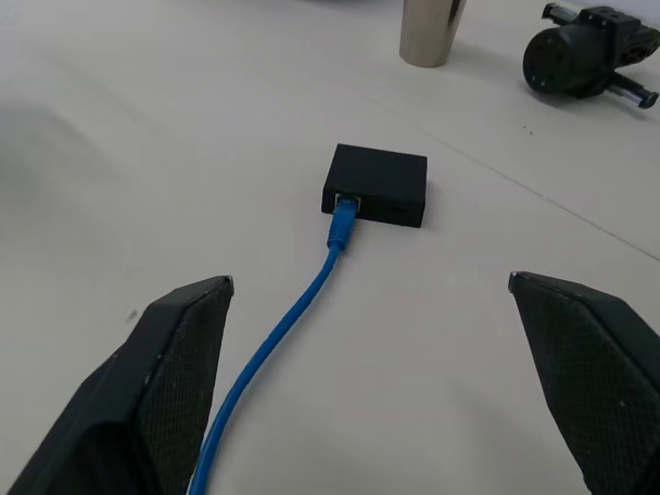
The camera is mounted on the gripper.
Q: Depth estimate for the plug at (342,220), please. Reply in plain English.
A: In this image, the depth of the plug at (342,220) is roughly 22.7 cm.
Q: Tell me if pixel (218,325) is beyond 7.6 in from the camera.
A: No
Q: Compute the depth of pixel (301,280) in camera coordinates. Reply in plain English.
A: In this image, the depth of pixel (301,280) is roughly 21.0 cm.
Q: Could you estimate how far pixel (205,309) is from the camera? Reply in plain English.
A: Measured from the camera, pixel (205,309) is 8.3 cm away.
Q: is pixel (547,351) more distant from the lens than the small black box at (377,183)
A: No
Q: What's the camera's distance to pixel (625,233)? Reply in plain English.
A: The distance from the camera to pixel (625,233) is 25.2 cm.
